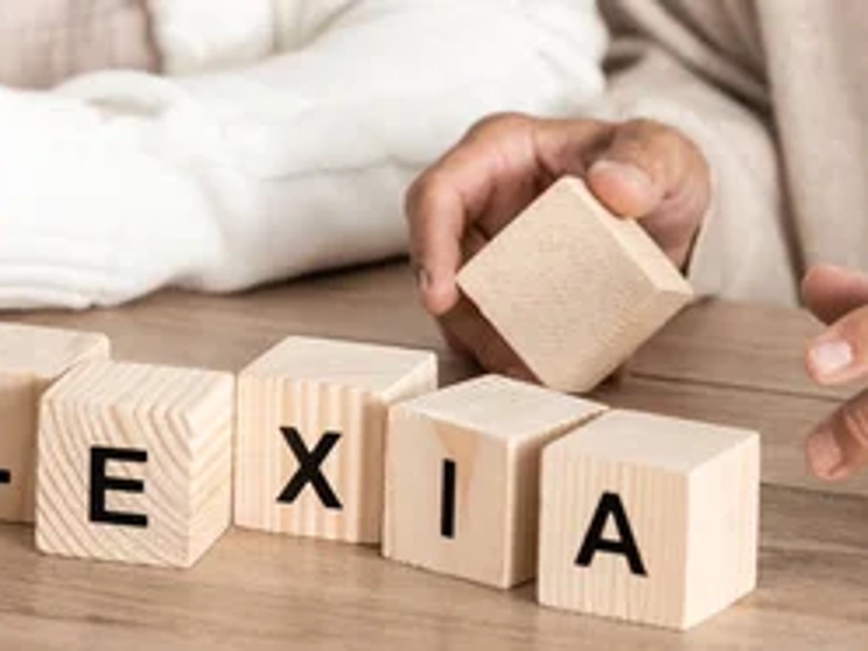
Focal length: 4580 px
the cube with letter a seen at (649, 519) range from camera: 1.2 m
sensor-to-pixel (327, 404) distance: 1.2 m
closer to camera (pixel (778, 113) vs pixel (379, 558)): pixel (379, 558)
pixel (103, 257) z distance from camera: 1.5 m
